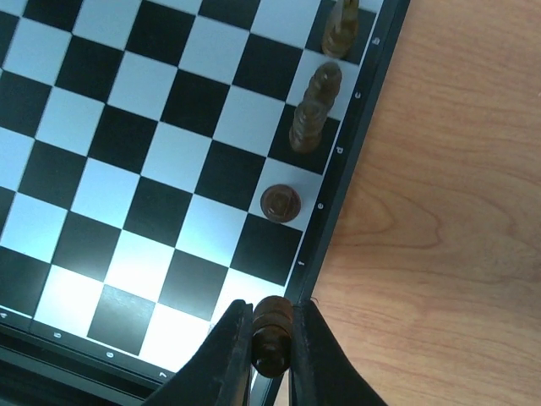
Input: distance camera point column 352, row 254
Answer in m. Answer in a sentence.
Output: Judging by eye, point column 352, row 254 is 0.194 m from the camera.
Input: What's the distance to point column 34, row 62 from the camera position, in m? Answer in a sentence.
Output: Judging by eye, point column 34, row 62 is 0.186 m from the camera.
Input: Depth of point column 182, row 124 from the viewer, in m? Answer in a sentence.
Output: From where the picture was taken, point column 182, row 124 is about 0.182 m away.
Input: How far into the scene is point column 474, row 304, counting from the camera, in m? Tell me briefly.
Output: Point column 474, row 304 is at a depth of 0.191 m.
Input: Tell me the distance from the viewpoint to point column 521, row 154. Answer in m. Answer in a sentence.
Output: Point column 521, row 154 has a depth from the camera of 0.192 m.
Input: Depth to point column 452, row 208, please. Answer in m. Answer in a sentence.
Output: From where the picture was taken, point column 452, row 208 is about 0.193 m away.
